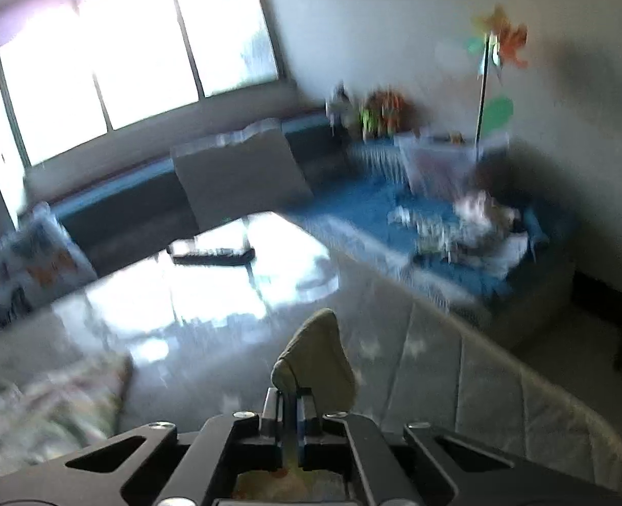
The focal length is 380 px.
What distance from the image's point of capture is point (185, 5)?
230.6cm

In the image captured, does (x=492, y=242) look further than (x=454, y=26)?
No

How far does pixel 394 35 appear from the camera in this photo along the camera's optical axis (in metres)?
1.630

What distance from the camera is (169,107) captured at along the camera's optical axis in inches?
99.03

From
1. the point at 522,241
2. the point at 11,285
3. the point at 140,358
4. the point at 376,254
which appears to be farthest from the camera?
the point at 11,285

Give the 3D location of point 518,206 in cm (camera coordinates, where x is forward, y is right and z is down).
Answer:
(123.1, 75.2, -19.1)

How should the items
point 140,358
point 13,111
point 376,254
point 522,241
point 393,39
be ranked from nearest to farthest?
point 140,358
point 522,241
point 376,254
point 393,39
point 13,111

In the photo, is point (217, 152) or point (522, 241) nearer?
point (522, 241)

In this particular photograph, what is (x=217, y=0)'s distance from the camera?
239.5 cm

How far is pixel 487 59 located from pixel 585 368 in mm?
1069

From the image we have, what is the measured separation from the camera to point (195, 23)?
2393 millimetres

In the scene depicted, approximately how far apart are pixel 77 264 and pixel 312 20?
2018 millimetres

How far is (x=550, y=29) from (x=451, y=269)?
91.6cm

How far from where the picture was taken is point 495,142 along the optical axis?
4.140 ft

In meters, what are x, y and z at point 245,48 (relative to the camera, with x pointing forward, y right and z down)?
(2.620, -0.476, -1.605)

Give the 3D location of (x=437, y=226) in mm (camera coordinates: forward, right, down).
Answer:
(1227, 422, -96)

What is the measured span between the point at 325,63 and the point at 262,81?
0.671 m

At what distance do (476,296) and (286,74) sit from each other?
8.189 feet

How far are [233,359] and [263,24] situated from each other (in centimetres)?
299.5

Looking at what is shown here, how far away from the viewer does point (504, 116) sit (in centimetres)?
111.2

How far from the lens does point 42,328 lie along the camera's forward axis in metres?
0.510

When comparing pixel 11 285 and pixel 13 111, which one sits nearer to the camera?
pixel 11 285

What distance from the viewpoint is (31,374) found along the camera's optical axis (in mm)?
387
